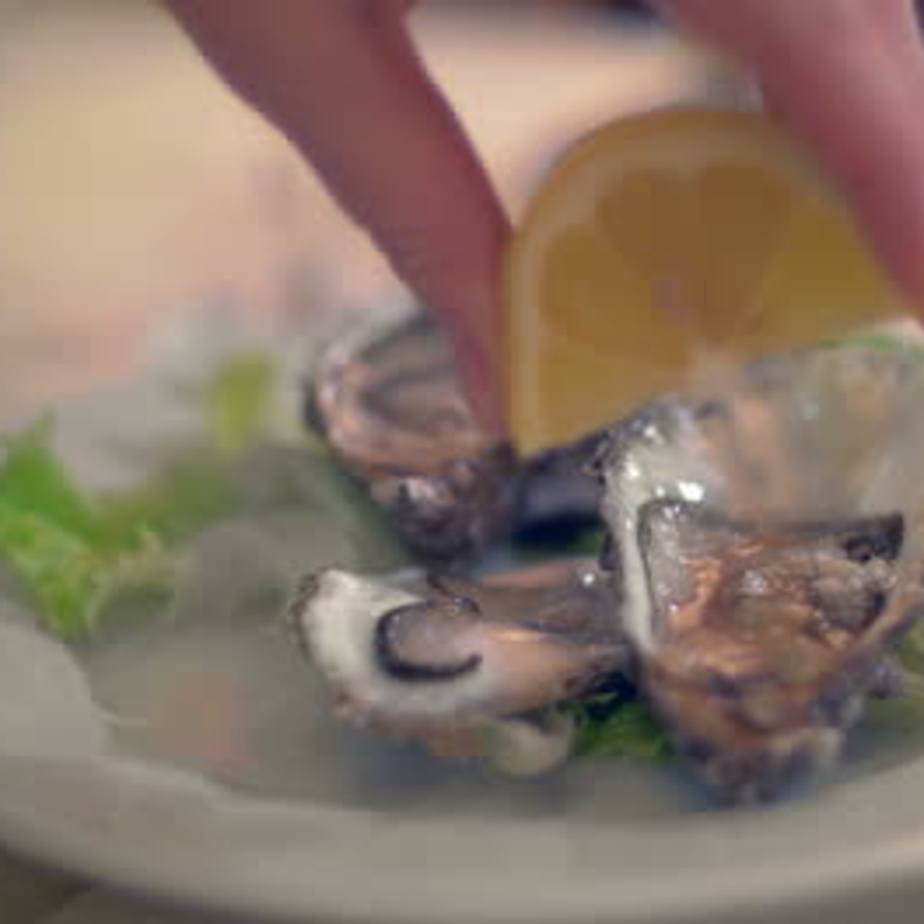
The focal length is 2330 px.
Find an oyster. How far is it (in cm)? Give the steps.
Location: (782, 554)
Edges: (708, 785), (848, 351)
Size in pixels = sqrt((848 - 708)^2 + (785 - 351)^2) = 456 px
Actual size ≈ 6.8 cm
Distance = focal length * actual size / size in pixels = 2330 * 6.8 / 456 = 34.7 cm
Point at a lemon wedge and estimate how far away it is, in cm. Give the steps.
Location: (673, 267)
Edges: (505, 341), (838, 194)
Size in pixels = sqrt((838 - 505)^2 + (341 - 194)^2) = 364 px
Actual size ≈ 5.1 cm
Distance = focal length * actual size / size in pixels = 2330 * 5.1 / 364 = 32.6 cm
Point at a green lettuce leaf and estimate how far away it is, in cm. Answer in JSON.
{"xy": [117, 523], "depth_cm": 39.1}
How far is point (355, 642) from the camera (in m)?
0.328
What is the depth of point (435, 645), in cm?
32.8
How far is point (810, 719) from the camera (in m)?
0.301
